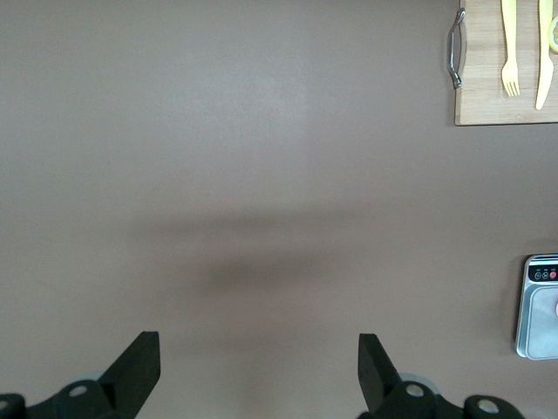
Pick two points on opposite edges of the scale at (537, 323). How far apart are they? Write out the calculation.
Actual size: about 19.7 cm
Edges: (537, 255), (537, 359)
Size in pixels = 359 - 255 = 104 px
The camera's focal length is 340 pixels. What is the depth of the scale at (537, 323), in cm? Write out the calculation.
Depth = focal length * actual size / size in pixels = 340 * 19.7 / 104 = 64.4 cm
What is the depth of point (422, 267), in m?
0.609
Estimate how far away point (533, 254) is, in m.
0.622
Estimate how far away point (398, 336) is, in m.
0.630
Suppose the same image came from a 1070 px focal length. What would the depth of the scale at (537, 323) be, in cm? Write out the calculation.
Depth = focal length * actual size / size in pixels = 1070 * 19.7 / 104 = 202.7 cm
